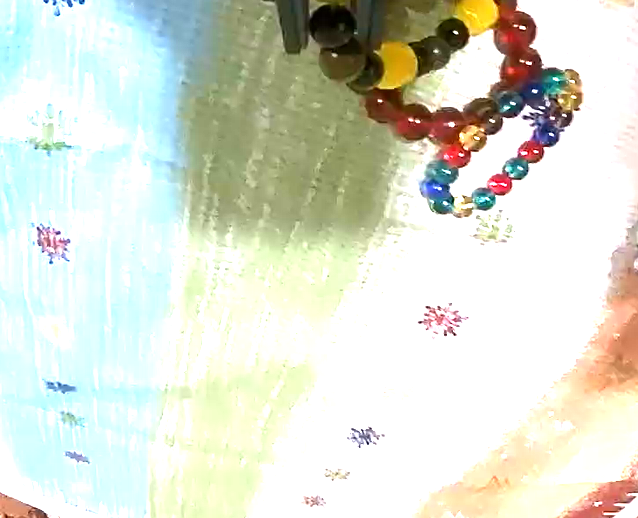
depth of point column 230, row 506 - 413 millimeters.
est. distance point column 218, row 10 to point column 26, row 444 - 371 millimeters.
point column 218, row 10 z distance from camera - 167 millimeters.
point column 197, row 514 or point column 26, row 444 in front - Point column 26, row 444.
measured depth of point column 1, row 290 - 254 millimeters.
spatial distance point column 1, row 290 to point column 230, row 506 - 262 millimeters.
